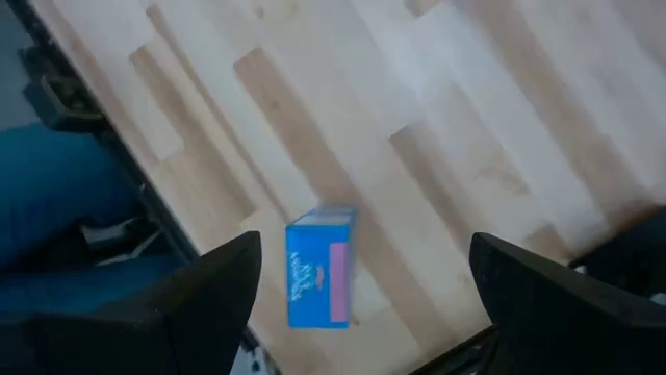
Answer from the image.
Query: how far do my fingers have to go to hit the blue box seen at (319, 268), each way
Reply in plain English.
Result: Looks like 22 mm left, 70 mm down and 94 mm forward.
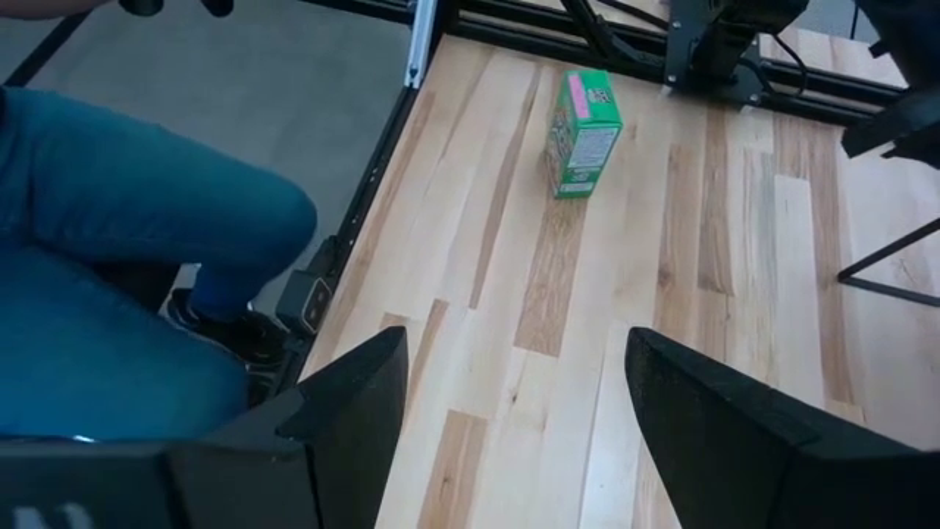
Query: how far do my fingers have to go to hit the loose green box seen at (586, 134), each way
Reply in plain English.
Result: Looks like 93 mm right, 16 mm up and 370 mm forward.
